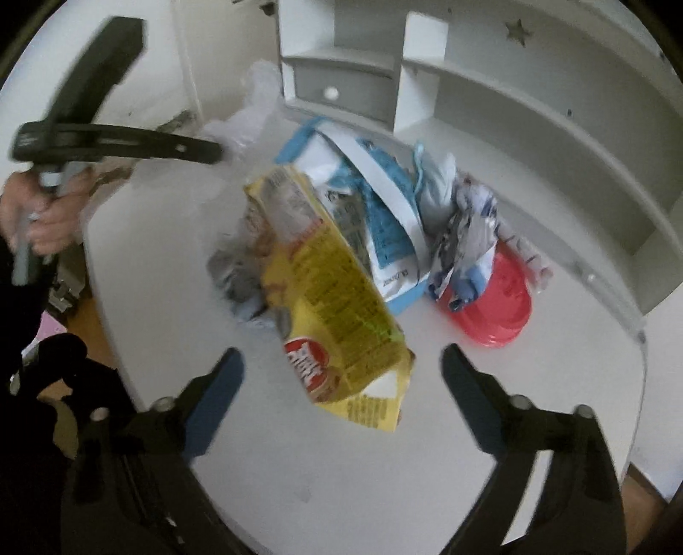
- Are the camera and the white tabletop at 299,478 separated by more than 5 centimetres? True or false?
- true
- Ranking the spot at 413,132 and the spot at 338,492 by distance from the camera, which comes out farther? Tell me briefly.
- I think the spot at 413,132.
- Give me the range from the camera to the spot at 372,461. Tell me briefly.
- About 13.5 centimetres.
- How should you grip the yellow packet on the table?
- Gently, across its narrow width
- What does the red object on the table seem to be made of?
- It seems to be made of shiny plastic.
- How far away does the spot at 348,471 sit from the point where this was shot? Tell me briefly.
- Depth: 13.1 centimetres.
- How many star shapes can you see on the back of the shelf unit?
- Just one
